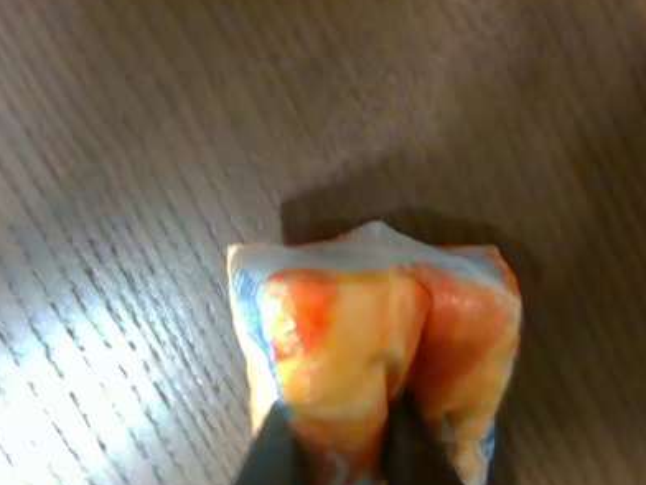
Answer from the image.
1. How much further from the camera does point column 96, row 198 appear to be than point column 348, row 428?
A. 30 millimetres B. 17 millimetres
A
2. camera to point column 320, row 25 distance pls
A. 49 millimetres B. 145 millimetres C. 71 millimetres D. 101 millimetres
D
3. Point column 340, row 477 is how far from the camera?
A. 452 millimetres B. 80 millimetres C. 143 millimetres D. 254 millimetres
B
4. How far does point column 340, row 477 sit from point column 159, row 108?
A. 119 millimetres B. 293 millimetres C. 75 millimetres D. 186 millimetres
C
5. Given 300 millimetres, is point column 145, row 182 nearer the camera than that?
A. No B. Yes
B
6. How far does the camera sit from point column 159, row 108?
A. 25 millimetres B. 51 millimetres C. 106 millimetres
C
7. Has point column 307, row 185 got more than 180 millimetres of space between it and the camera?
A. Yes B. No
B
